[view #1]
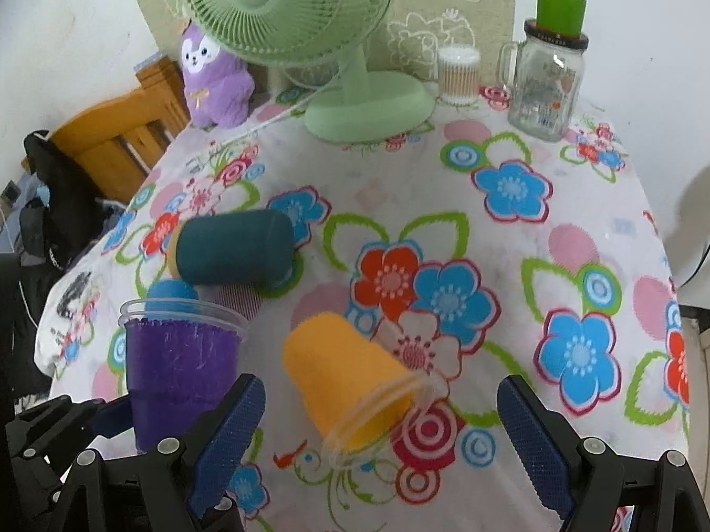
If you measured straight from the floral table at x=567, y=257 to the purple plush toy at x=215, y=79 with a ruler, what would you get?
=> 51.1 centimeters
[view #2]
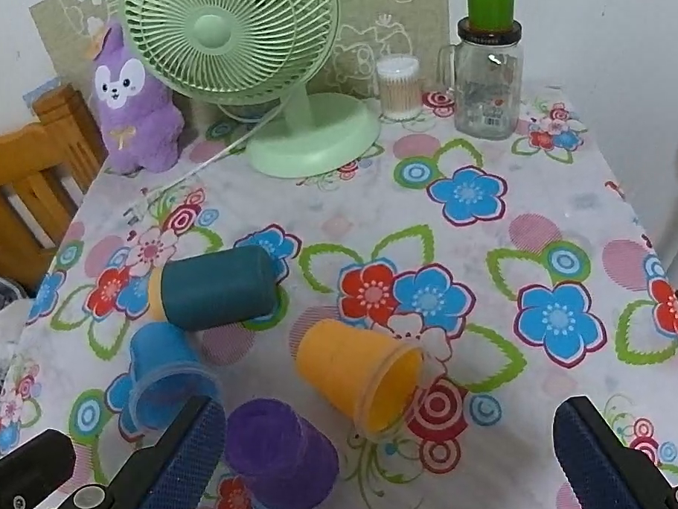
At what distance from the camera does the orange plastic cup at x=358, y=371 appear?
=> 29.4 centimeters
